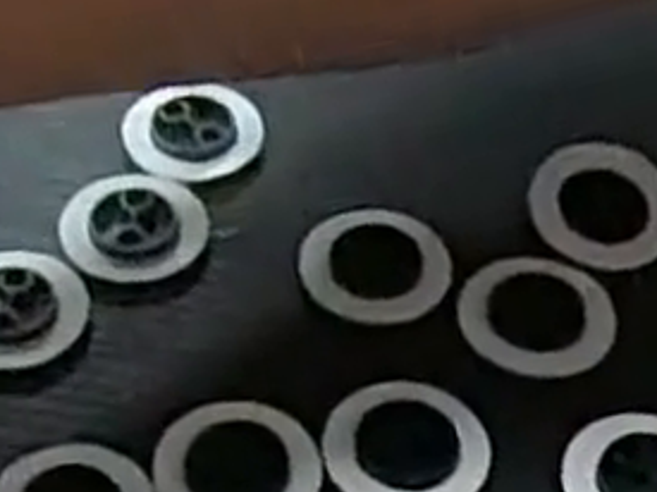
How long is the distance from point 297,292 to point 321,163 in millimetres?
31

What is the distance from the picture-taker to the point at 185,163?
345 mm

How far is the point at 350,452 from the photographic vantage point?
0.975 feet

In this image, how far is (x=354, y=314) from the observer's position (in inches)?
12.67

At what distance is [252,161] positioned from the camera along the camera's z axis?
344 millimetres

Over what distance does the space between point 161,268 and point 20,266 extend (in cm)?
2.6

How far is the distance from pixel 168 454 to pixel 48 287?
0.05 m

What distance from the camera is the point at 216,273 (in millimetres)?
326

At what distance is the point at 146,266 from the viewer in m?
0.33

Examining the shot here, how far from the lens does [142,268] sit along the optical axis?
32.5 centimetres

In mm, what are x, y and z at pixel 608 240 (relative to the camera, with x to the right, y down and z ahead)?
(53, -1, 335)

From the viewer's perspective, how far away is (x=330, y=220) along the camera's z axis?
334mm

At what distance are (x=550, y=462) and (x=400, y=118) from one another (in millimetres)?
82

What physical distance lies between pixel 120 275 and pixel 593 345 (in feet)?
0.29

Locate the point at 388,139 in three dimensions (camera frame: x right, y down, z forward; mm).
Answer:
(12, -21, 349)

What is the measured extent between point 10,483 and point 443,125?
117 mm

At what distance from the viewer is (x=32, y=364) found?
1.020 feet

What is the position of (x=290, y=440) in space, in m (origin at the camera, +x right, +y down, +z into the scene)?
(-0.007, 0.033, 0.297)
